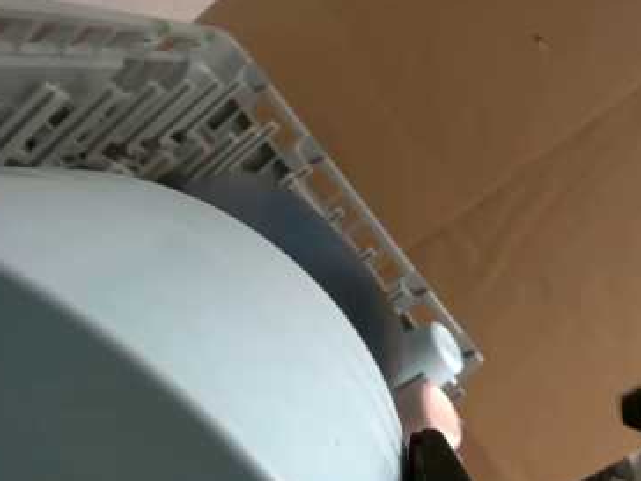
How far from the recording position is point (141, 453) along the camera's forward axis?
119 mm

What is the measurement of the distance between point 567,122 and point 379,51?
0.251 m

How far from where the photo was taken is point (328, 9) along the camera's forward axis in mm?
742

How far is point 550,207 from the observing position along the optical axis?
0.691 meters

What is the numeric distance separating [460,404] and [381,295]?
50.6cm

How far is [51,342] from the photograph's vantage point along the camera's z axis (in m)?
0.113

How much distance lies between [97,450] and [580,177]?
0.671 m

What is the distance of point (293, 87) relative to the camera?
777 mm

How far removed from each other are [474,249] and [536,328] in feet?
0.445

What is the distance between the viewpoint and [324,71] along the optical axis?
0.758m

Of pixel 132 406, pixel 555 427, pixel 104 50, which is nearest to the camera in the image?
pixel 132 406

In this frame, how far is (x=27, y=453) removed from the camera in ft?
0.404

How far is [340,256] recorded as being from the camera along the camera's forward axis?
341 millimetres

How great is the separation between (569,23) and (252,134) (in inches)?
15.32

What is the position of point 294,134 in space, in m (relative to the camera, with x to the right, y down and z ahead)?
(-0.025, -0.114, 0.634)

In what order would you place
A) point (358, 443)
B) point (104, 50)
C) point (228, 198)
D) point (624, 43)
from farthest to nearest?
point (624, 43)
point (104, 50)
point (228, 198)
point (358, 443)

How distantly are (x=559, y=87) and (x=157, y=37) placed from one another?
45.3 centimetres

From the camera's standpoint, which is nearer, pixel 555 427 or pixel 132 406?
pixel 132 406

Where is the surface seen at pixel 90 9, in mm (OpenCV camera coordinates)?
(-148, -151, 402)

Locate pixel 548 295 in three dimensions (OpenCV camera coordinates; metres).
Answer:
(0.299, 0.071, 0.715)

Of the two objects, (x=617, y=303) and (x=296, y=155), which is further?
(x=617, y=303)

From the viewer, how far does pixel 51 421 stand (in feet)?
0.394

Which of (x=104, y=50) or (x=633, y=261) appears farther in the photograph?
(x=633, y=261)
